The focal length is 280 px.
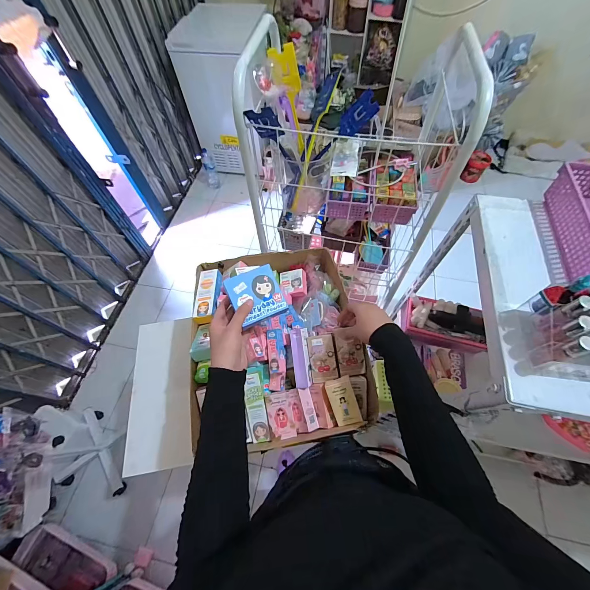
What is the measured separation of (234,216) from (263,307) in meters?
1.729

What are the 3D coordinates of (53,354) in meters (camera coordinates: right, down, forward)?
(-1.135, 0.278, 1.319)

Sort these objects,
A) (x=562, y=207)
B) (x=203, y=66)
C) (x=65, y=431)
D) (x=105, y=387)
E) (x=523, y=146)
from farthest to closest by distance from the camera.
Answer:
(x=523, y=146) → (x=203, y=66) → (x=105, y=387) → (x=65, y=431) → (x=562, y=207)

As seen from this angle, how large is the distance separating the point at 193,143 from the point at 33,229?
1.313m

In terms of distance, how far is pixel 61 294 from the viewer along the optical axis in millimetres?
1300

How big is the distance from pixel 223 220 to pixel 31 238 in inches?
43.18

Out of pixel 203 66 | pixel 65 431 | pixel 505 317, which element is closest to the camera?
pixel 505 317

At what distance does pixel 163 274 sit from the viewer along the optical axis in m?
1.743

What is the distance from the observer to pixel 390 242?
103.2 centimetres

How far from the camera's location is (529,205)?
0.531 meters

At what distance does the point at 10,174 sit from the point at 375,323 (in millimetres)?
1449

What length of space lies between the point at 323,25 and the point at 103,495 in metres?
2.788

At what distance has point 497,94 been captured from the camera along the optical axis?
1709 millimetres

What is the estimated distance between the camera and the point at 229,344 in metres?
0.421

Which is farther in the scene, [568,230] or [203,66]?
[203,66]

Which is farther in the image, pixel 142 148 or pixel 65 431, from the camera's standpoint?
pixel 142 148

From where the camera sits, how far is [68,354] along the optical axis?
1405 mm

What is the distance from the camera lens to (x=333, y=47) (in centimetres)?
185.2

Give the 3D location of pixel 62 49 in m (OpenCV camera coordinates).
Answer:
(-0.884, -0.936, 1.066)

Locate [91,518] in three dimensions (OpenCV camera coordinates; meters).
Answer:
(-0.837, 0.920, 1.153)

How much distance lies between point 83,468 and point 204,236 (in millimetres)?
1409

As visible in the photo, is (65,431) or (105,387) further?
(105,387)

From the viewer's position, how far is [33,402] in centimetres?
120.0
